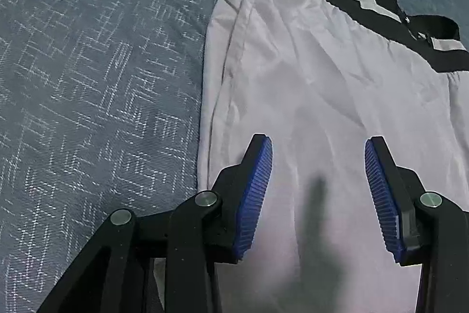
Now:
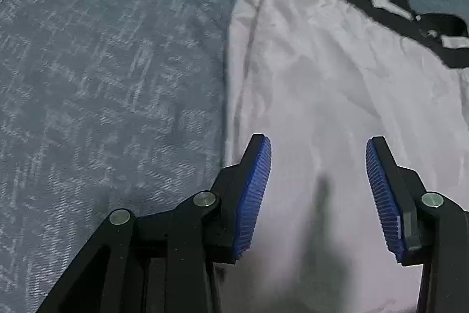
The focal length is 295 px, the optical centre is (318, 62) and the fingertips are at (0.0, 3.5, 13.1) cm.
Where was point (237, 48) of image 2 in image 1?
[215, 51]
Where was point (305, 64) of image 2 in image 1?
[285, 68]
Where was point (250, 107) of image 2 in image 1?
[226, 112]
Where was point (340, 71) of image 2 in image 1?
[323, 75]
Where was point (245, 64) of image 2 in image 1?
[223, 68]
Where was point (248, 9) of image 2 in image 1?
[228, 11]
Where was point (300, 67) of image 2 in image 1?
[280, 71]
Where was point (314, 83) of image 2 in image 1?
[295, 88]
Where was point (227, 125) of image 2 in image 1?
[202, 131]
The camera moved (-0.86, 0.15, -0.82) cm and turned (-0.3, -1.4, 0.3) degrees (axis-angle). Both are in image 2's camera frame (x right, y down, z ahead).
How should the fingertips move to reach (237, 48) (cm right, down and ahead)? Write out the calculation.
Match in image 1: (215, 51)
Lens distortion: too large to triangulate
Estimated depth ≈ 20.2 cm
Right of the camera ≈ -5.7 cm
Down from the camera ≈ -1.0 cm
From the fingertips = (right, down, depth) - fingertips = (-5.7, -1.0, 20.2) - (0.0, 3.5, 13.1) = (-5.7, -4.5, 7.1) cm
Between the fingers? no
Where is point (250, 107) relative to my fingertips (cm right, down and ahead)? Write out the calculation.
Match in image 1: (226, 112)
Lens distortion: too large to triangulate
Estimated depth ≈ 17.0 cm
Right of the camera = (x - centre x) * depth / focal length = (250 - 318) * 17.0 / 295 = -3.9 cm
Down from the camera = (y - centre y) * depth / focal length = (107 - 62) * 17.0 / 295 = 2.6 cm
From the fingertips = (right, down, depth) - fingertips = (-3.9, 2.6, 17.0) - (0.0, 3.5, 13.1) = (-3.9, -0.9, 3.9) cm
Between the fingers? no
